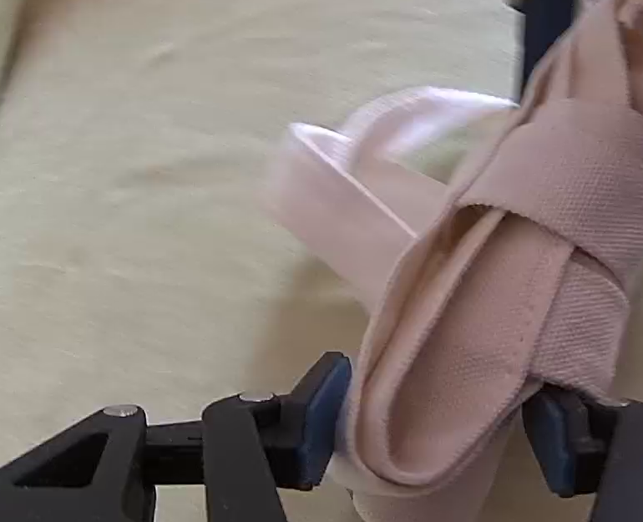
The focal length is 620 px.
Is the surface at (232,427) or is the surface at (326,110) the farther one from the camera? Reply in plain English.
The surface at (326,110) sits farther back.
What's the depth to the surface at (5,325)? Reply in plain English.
Roughly 34.7 centimeters from the viewpoint.
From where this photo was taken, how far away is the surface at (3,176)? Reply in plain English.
The surface at (3,176) sits about 42.8 centimeters away.
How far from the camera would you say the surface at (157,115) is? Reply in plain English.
Its depth is about 37.5 centimeters.
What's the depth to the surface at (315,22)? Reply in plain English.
The surface at (315,22) sits about 35.6 centimeters away.
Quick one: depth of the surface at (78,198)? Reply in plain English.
The camera is 37.0 centimeters from the surface at (78,198).
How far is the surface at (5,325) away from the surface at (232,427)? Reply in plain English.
It comes to 31.5 centimeters.
